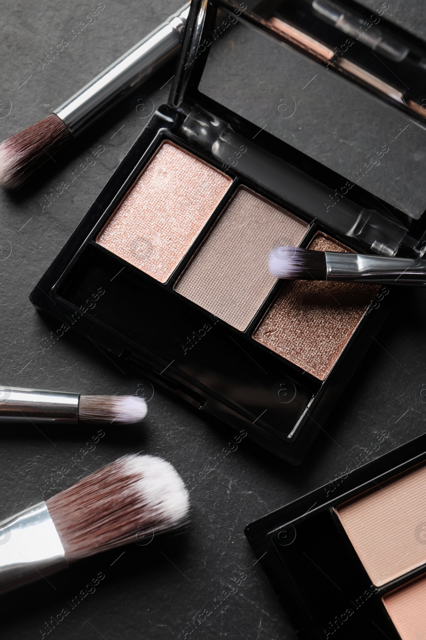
The distance between the camera and the silver brush ferrule located at [124, 74] comes out to 21.0 centimetres.
The distance between the camera and the surface at [402, 394] comes out to 20.7 centimetres.
The distance between the camera and the brush head located at [119, 506] comes out to 18.6 centimetres.
The distance between the camera and the surface at [178, 395] comes out to 20.3 centimetres.
The distance between the camera and the surface at [268, 370] comes out to 20.1 centimetres.
The distance between the camera and the surface at [140, 378] comes out to 20.5 centimetres.
As the crow flies, the surface at [140, 378] to the brush head located at [119, 506] is 3.2 centimetres.
As the crow flies, the silver brush ferrule located at [124, 74] to the surface at [178, 395] is 7.6 centimetres.
